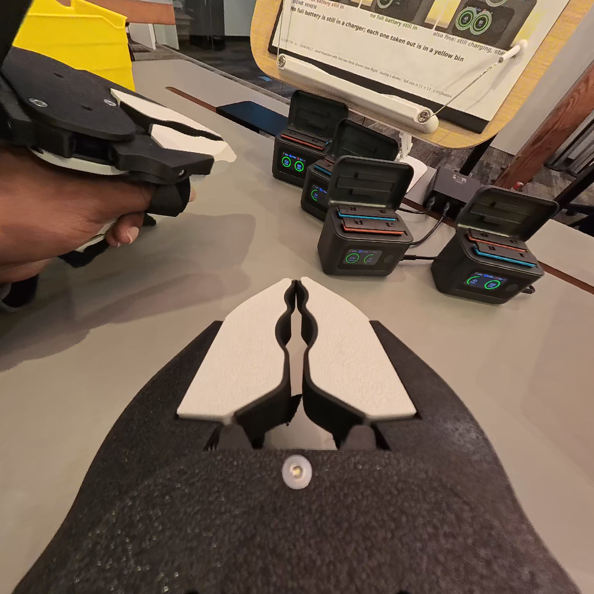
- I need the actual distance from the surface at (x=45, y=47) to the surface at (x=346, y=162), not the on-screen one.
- 38.4 cm.
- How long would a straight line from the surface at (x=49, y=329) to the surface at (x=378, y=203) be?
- 28.7 cm.
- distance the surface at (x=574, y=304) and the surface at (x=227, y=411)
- 40.2 cm.
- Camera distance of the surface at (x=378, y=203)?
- 24.8 cm.
